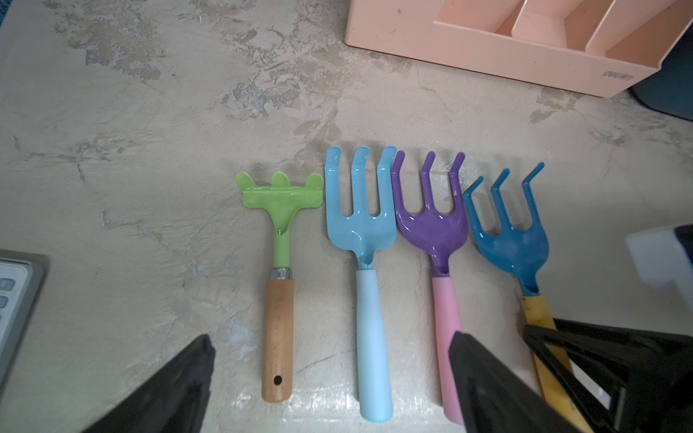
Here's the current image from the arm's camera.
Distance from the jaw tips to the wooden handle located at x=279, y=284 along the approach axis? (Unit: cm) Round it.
8
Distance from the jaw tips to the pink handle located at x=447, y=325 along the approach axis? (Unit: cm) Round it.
8
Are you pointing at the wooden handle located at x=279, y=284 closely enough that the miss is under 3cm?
no
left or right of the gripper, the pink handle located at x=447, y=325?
right
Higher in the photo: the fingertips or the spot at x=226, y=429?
the fingertips
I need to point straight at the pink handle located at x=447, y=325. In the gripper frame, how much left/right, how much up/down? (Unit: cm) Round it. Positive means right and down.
[9, 8]
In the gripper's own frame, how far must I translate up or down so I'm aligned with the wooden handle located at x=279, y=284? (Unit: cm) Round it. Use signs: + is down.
5
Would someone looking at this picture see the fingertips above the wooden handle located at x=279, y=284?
no
